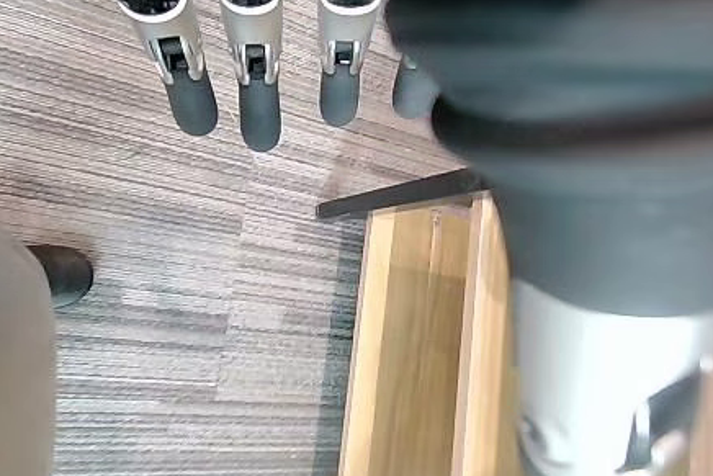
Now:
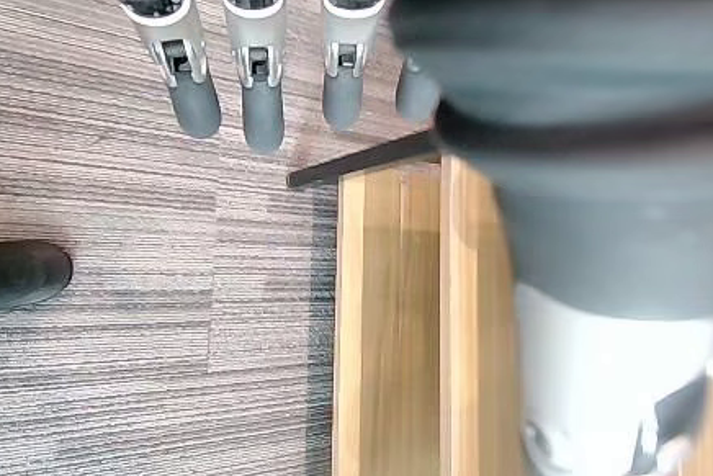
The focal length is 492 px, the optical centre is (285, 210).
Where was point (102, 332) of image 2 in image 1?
[113, 346]
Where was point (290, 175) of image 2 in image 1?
[319, 206]
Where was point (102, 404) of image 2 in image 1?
[105, 420]
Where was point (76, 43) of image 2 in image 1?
[121, 60]
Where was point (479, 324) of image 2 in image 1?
[501, 385]
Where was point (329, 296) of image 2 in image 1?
[348, 336]
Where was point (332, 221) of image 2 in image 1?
[358, 257]
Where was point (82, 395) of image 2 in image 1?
[87, 407]
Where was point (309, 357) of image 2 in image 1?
[322, 397]
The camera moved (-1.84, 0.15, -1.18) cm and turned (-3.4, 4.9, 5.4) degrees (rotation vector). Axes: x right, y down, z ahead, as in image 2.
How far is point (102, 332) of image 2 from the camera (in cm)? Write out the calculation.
In image 1: (113, 346)
Lens distortion: small
With the camera's turn undone = (113, 346) rotated by (3.4, -4.9, -5.4) degrees = (80, 337)
Parallax in x = 80 - 102 = -22 px
Pixels from centre = 80 - 285 = -205 px
Depth = (focal length · move right - pixels from centre · move ahead) / parallax = (492 · (-1.84) - (-205) · (-1.18)) / (-22) = (-905.28 - 241.9) / (-22) = -1147.18 / (-22) = 52.1 cm
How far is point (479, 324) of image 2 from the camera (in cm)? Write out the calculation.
In image 1: (501, 385)
Lens distortion: small
With the camera's turn undone = (501, 385) rotated by (3.4, -4.9, -5.4) degrees = (462, 330)
Parallax in x = 462 - 479 = -17 px
Pixels from centre = 462 - 285 = 177 px
Depth = (focal length · move right - pixels from centre · move ahead) / parallax = (492 · (-1.84) - 177 · (-1.18)) / (-17) = (-905.28 - (-208.86)) / (-17) = -696.42 / (-17) = 41.0 cm
